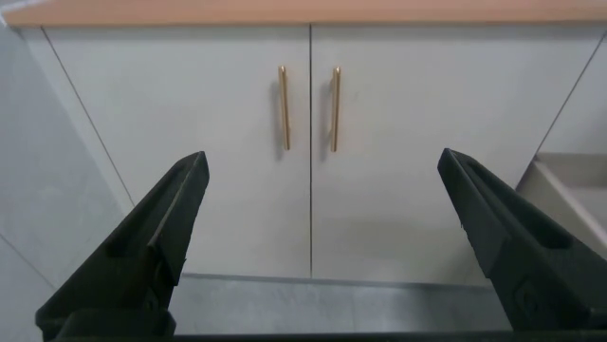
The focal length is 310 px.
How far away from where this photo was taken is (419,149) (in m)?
0.584

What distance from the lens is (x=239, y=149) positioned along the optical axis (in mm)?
605

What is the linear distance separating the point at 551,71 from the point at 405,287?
71.7 cm

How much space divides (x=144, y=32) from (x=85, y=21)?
0.080 m

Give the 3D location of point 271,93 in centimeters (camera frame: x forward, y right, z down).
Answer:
(52.3, -5.2, -13.6)

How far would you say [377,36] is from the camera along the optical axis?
1.488ft

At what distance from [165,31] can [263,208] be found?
1.309ft

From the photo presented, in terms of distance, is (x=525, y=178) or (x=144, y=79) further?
(x=525, y=178)

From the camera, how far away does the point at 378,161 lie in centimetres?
60.8

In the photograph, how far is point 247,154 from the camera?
61.1 cm

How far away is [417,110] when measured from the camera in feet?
1.738

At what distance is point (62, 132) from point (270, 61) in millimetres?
409

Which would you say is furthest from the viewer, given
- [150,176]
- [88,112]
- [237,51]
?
[150,176]

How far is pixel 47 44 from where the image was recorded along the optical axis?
48.8cm

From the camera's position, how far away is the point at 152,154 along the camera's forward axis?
2.038 feet

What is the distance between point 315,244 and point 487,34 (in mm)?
567

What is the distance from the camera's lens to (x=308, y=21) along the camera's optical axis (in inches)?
17.02

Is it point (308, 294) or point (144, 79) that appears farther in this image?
point (308, 294)

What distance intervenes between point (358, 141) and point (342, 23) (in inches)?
8.25

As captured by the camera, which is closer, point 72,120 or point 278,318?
point 72,120

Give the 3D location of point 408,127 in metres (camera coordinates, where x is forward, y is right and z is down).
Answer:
(0.554, 0.188, -0.083)

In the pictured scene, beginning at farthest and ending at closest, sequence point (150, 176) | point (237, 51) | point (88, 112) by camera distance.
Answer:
1. point (150, 176)
2. point (88, 112)
3. point (237, 51)

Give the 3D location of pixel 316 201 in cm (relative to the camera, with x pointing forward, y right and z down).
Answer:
(69.0, 3.0, 6.0)
